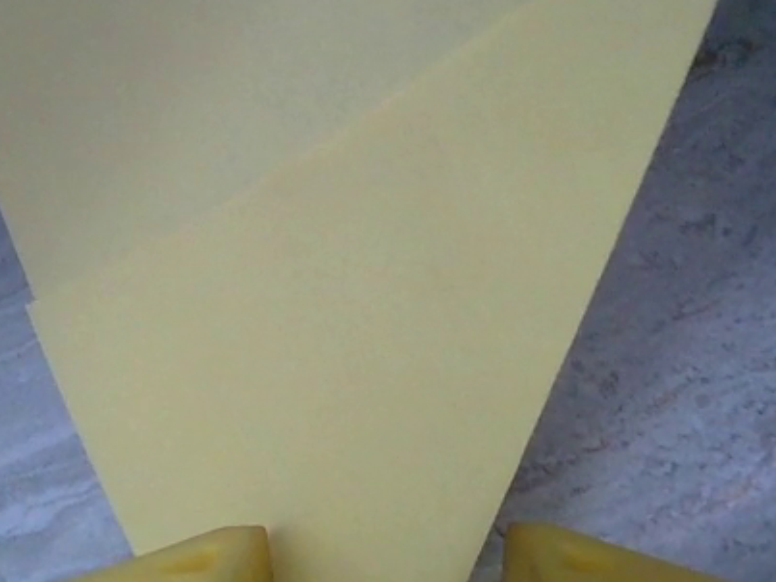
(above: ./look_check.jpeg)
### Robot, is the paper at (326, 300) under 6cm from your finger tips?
yep

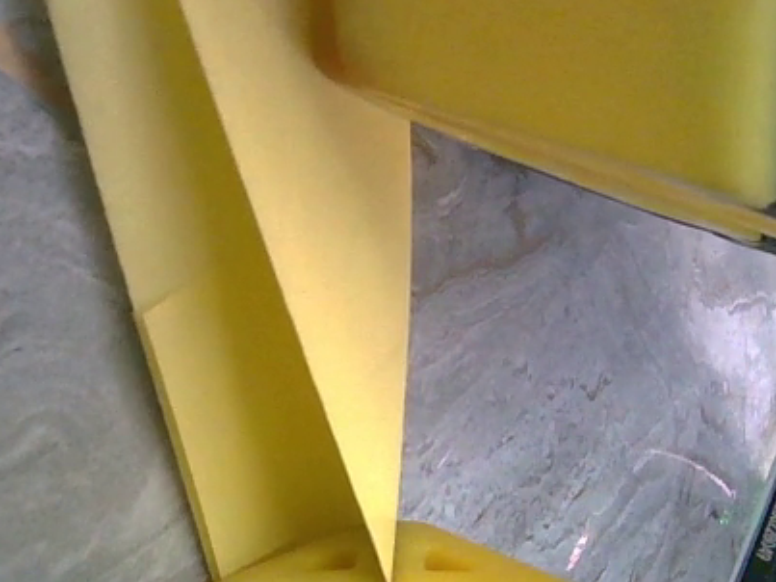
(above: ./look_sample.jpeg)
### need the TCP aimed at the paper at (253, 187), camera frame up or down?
up

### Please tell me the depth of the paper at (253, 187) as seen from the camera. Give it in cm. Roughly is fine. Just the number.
7

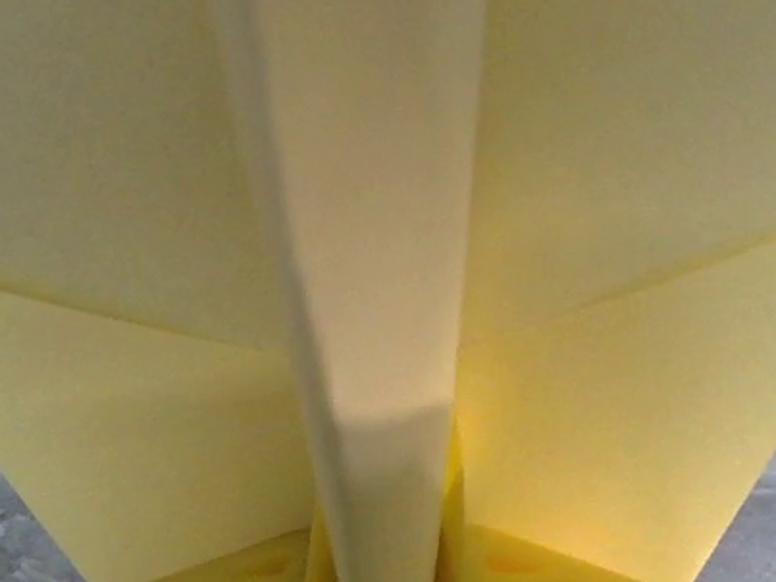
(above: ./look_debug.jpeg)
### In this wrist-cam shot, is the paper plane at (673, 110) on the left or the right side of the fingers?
right

